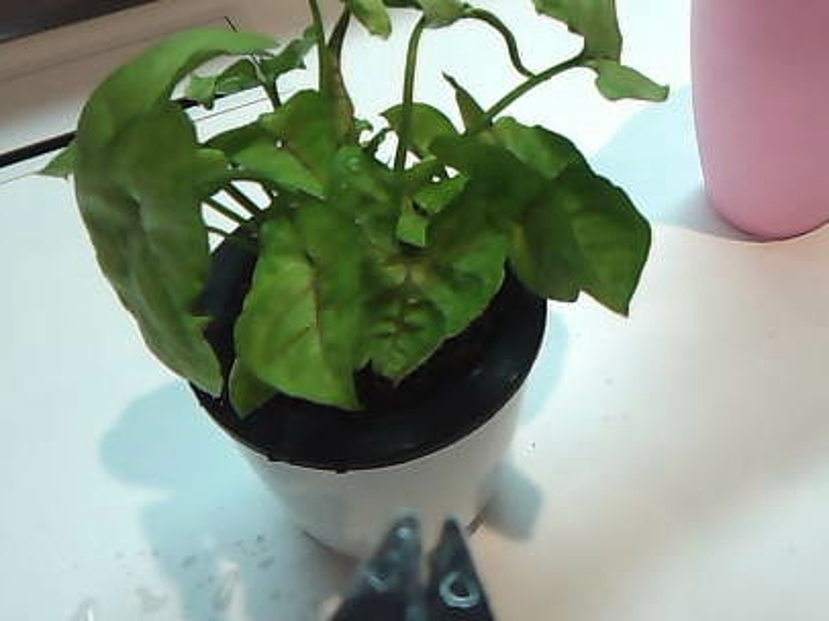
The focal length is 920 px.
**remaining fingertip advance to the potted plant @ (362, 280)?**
~0.142 m

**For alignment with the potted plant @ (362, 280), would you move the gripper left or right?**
left

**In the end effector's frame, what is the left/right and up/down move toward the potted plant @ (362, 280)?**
left by 0.035 m, down by 0.066 m

